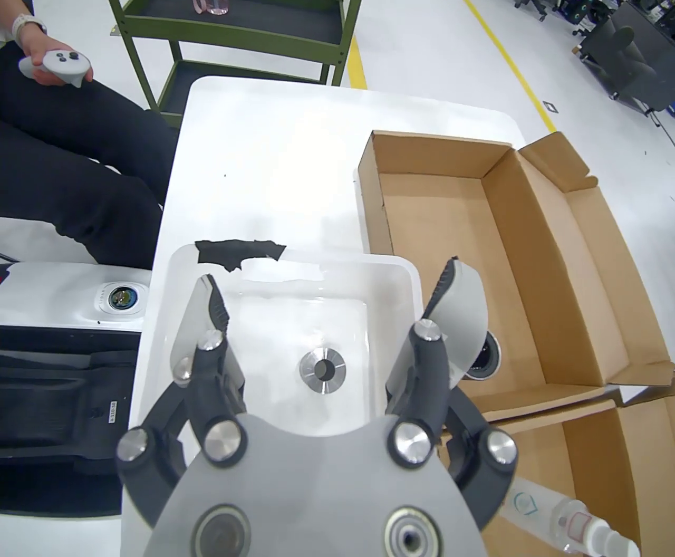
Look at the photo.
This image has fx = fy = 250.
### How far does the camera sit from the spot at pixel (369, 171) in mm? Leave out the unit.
318

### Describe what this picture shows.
A two-fingered gripper hangs over a white bin holding a round metal part, with open cardboard boxes to the right and a seated person holding a white controller at upper left.

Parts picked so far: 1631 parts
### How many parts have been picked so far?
1631 parts

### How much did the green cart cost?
Can't tell from the photo.

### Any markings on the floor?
Yes, there are yellow lines on the pale floor.

